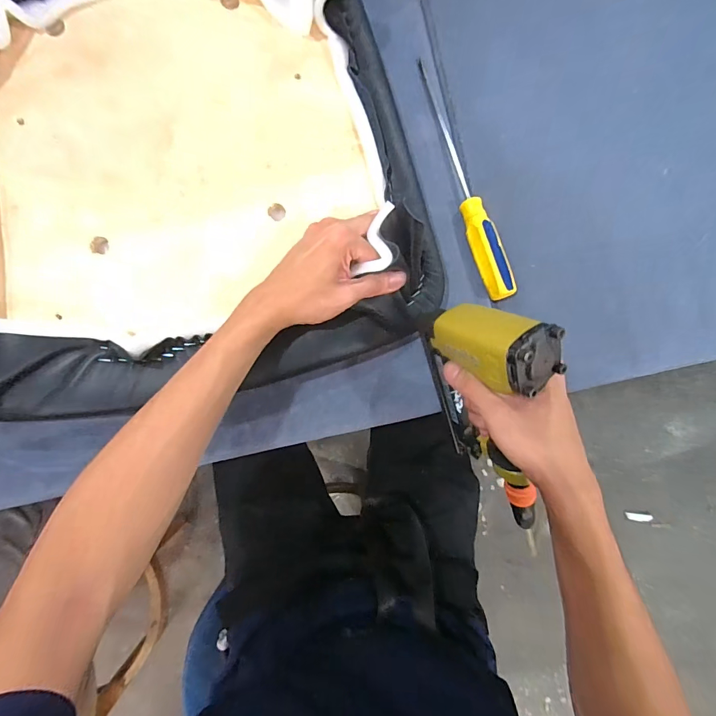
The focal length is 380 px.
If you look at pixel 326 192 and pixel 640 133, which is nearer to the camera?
pixel 326 192

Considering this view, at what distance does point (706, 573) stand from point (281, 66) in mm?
1782

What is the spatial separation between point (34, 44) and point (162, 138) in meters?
0.151

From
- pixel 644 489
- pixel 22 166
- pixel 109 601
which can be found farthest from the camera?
pixel 644 489

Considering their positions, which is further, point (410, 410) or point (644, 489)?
point (644, 489)

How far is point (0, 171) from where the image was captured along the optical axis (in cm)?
36.9

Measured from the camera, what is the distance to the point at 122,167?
0.381 m

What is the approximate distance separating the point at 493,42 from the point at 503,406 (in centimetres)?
45.4

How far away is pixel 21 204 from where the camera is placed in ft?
1.193

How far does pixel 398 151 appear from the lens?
1.364 ft

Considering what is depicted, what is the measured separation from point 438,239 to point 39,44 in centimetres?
44.5

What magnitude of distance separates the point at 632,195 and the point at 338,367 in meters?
0.401

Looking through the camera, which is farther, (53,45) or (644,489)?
(644,489)

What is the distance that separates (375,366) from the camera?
0.425 metres

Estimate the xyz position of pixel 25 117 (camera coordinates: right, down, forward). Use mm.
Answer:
(-324, -234, 374)

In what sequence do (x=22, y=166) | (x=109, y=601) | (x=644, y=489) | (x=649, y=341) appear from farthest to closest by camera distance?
(x=644, y=489) > (x=649, y=341) > (x=22, y=166) > (x=109, y=601)

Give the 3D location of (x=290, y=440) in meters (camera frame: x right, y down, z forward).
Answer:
(-0.074, 0.091, 0.421)

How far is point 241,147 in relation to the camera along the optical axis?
387 mm

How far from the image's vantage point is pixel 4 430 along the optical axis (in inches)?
15.63

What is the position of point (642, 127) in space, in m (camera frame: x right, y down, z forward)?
(0.341, -0.276, 0.459)

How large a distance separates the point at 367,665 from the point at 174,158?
1.692 feet

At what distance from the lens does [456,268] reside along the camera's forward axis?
17.25 inches

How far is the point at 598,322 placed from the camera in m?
0.427
